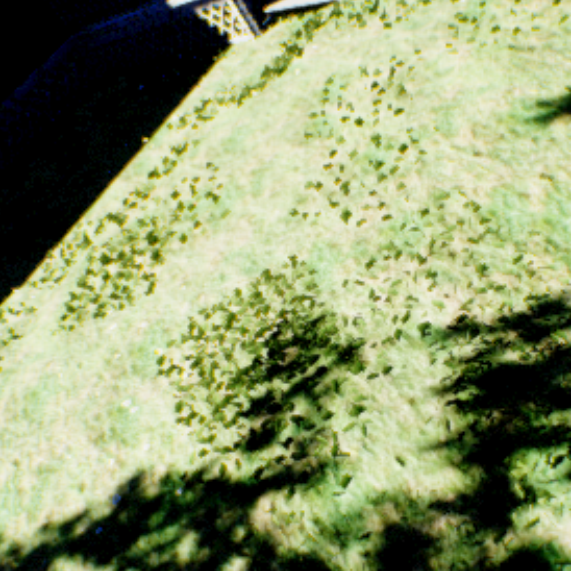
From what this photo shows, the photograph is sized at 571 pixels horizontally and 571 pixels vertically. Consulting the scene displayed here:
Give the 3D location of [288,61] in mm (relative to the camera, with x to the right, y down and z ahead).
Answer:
(106, -3138, 9946)

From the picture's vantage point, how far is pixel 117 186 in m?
11.1

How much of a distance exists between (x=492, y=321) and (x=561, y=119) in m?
2.27

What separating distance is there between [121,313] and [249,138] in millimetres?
2859

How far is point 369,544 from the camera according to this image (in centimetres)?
434

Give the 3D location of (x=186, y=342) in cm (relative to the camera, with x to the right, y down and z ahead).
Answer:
(-93, 58, 662)

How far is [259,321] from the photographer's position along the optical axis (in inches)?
242

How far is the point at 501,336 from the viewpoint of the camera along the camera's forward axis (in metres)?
4.95

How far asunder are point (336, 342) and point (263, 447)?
3.42ft

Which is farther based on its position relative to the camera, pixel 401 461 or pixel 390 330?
pixel 390 330

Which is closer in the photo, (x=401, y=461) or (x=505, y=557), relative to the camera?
(x=505, y=557)

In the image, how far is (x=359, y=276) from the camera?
592cm

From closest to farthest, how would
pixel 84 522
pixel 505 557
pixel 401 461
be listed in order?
pixel 505 557
pixel 401 461
pixel 84 522

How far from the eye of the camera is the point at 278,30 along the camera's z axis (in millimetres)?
12093

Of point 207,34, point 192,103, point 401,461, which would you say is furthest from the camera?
point 207,34

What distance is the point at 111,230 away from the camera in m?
9.44

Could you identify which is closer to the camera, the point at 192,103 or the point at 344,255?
the point at 344,255

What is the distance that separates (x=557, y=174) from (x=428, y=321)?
187 cm

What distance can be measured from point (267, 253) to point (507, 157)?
251cm

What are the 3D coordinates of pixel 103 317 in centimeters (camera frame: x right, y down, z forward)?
(-197, 40, 769)

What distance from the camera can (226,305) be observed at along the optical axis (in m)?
6.66

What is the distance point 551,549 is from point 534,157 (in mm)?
3508

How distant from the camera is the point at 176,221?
835 centimetres
